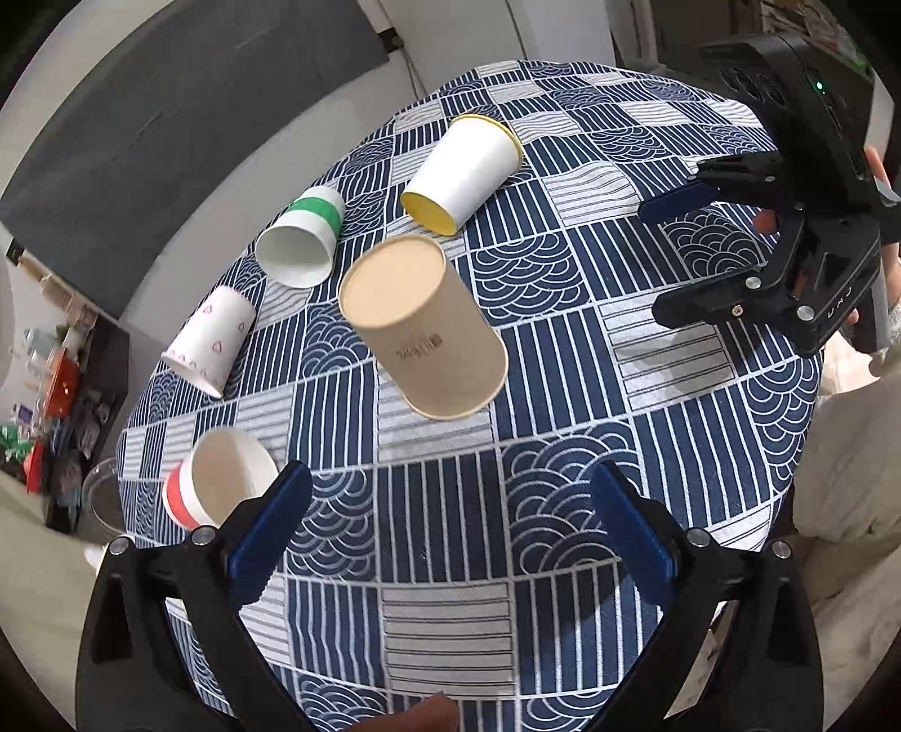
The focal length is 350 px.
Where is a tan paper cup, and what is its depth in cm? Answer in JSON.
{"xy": [408, 303], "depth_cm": 13.1}
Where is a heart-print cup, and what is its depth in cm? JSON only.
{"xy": [201, 354], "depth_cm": 24.2}
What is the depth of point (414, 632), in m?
0.15
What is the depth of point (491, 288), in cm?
23.2
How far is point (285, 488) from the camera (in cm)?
9.2
